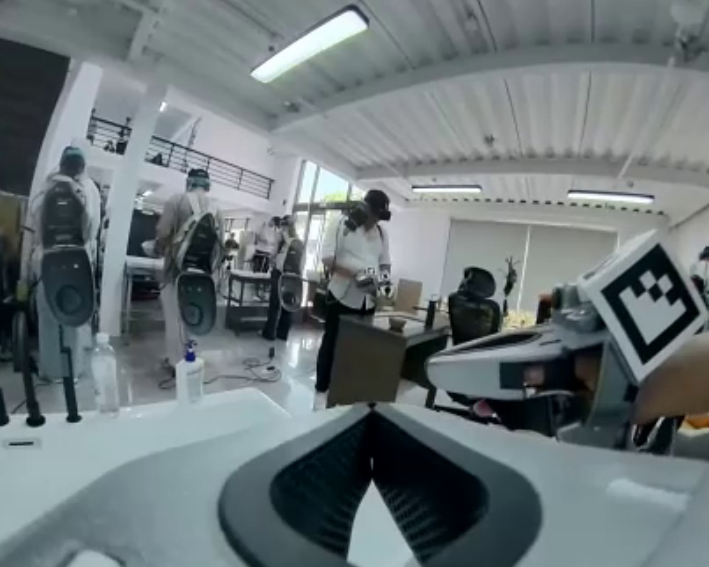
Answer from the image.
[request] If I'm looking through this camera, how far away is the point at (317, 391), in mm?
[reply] 2037
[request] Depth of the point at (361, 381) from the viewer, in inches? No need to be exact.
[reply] 60
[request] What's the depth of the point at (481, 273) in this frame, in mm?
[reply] 1532
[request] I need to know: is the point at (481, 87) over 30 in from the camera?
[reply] Yes.
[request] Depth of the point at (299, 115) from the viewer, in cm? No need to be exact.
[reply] 278
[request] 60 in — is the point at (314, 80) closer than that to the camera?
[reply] No.
